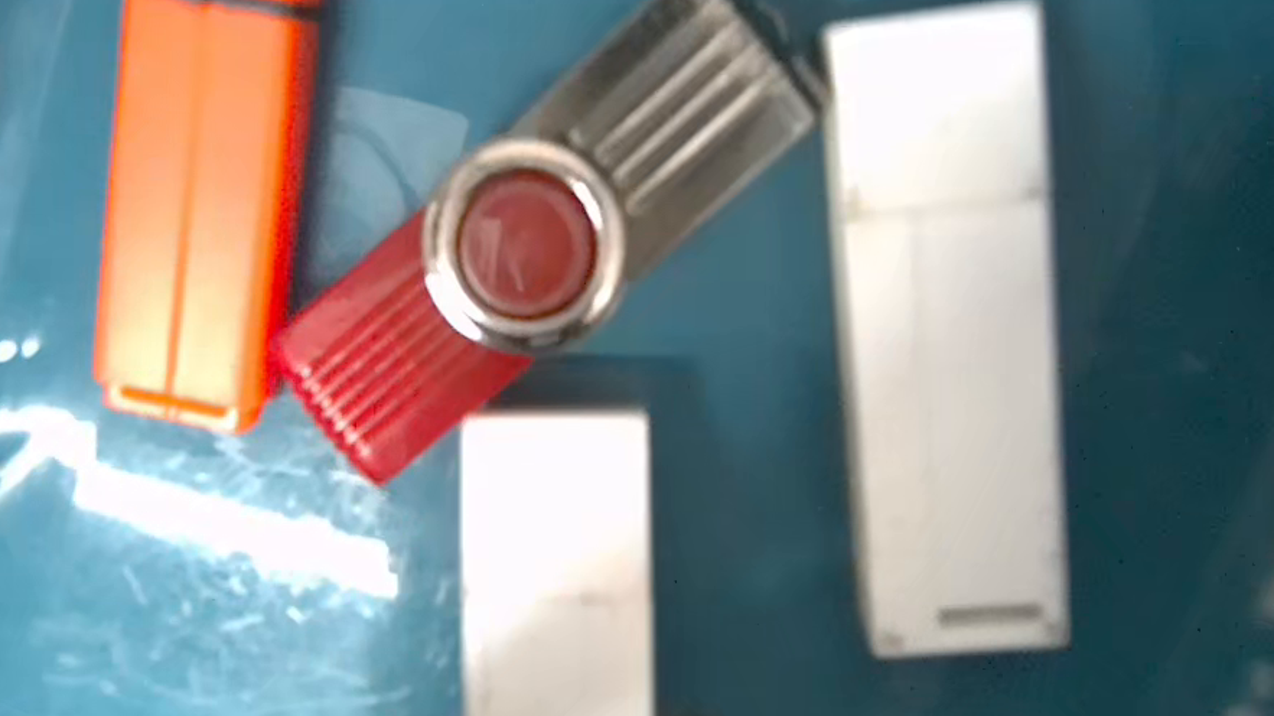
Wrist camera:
The red drive measures 2 cm across.
The distance between the camera and the red drive comes out to 8 cm.
Measured along its longest side, the red drive is about 5 cm.
